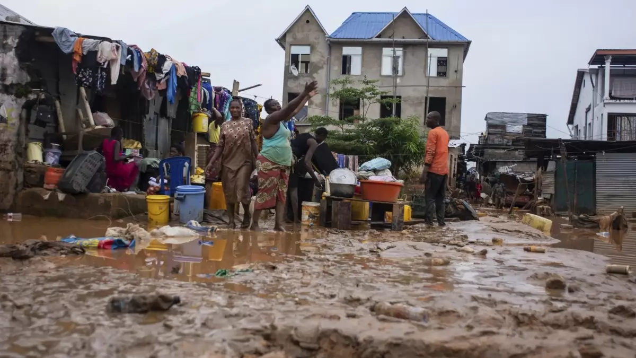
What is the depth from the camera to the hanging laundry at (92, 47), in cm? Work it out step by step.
Opposite edges: (82, 41), (100, 41)
Actual size across the view: about 32.1 cm
Size in pixels = 100 - 82 = 18 px
Focal length: about 510 px
Depth = focal length * actual size / size in pixels = 510 * 32.1 / 18 = 909.5 cm
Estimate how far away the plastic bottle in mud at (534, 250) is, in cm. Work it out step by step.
Opposite edges: (523, 248), (545, 250)
Actual size across the view: about 24.2 cm
Size in pixels = sqrt((545 - 523)^2 + (250 - 248)^2) = 22 px
Depth = focal length * actual size / size in pixels = 510 * 24.2 / 22 = 561.0 cm
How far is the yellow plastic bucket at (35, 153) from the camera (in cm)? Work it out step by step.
Opposite edges: (34, 141), (34, 162)
Actual size across the view: about 34.5 cm
Size in pixels = 162 - 141 = 21 px
Depth = focal length * actual size / size in pixels = 510 * 34.5 / 21 = 837.9 cm
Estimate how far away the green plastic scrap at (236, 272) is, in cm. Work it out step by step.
Opposite edges: (215, 272), (252, 271)
Actual size across the view: about 26.3 cm
Size in pixels = sqrt((252 - 215)^2 + (272 - 271)^2) = 37 px
Depth = focal length * actual size / size in pixels = 510 * 26.3 / 37 = 362.5 cm
